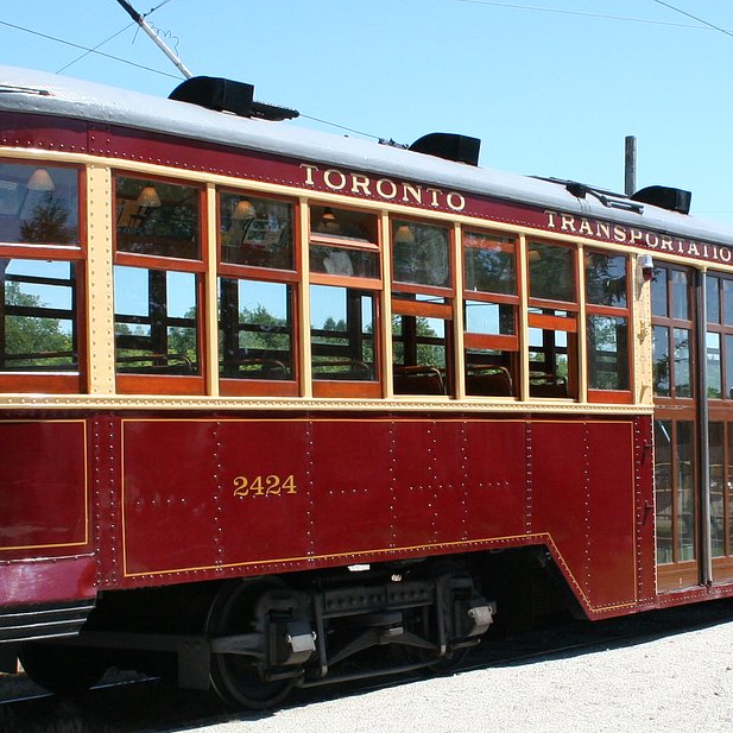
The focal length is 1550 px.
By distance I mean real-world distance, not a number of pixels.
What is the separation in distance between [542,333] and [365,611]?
95.3 inches

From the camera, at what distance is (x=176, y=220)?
808 centimetres

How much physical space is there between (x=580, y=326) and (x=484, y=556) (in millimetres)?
1748

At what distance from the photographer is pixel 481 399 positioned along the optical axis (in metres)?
9.80

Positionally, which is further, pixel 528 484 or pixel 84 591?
pixel 528 484

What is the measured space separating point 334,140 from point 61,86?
5.87 ft

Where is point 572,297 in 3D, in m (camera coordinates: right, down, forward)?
(1.42, -0.48, 10.71)

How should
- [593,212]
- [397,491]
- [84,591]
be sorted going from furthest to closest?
[593,212] > [397,491] > [84,591]

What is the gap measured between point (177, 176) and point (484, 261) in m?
2.55

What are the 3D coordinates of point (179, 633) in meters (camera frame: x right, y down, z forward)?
(-1.01, 1.46, 8.47)

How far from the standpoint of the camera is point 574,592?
10.7m

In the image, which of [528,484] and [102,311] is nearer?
[102,311]

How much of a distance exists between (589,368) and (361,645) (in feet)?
9.22

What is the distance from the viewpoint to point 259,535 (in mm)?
8310

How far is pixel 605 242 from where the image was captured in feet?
36.3

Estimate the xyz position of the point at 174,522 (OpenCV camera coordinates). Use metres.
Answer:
(-0.97, 0.79, 7.92)

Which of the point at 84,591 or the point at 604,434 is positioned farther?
the point at 604,434

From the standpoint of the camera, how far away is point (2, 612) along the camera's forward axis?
7.31 metres

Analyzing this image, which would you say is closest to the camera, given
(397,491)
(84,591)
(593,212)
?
(84,591)

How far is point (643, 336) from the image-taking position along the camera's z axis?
11.5 meters

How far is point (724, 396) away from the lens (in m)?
12.5

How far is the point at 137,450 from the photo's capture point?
779 centimetres

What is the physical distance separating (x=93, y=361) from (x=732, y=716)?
12.2 feet
